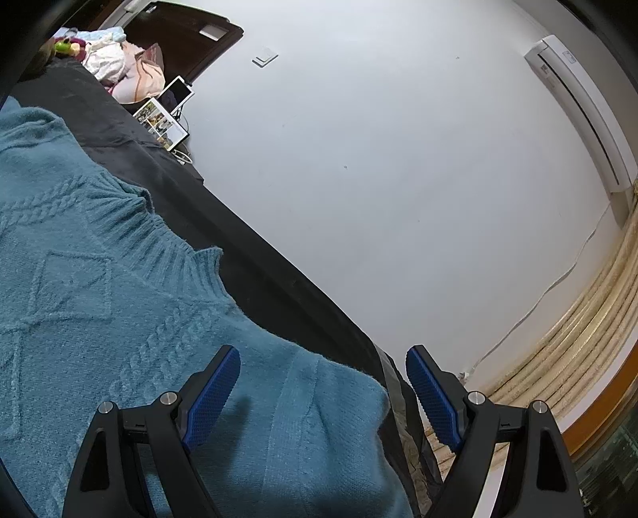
**Question:** How far from the camera would you say the white wall at x=399, y=159 is? I need it in centimeters.
**Answer:** 74.5 centimetres.

**Question:** How far from the camera would you say pixel x=419, y=430 is? I need it in centimeters.
**Answer:** 32.7 centimetres.

**Question:** How far from the camera would you say pixel x=369, y=353 is? I need it in centimeters.
**Answer:** 39.7 centimetres.

**Question:** How far from the camera would you say the photo sheet at x=162, y=124 is? I need it in centimeters.
**Answer:** 55.4 centimetres.

**Question:** How far from the camera would you say pixel x=126, y=338 is? I need it in centimeters.
**Answer:** 9.5 centimetres.

**Question:** How far from the camera would you say pixel x=404, y=418 is? I need it in centimeters.
**Answer:** 32.3 centimetres.

**Question:** Tell me the distance from the viewpoint to pixel x=283, y=366. I need it in centimeters.
**Answer:** 17.0 centimetres.

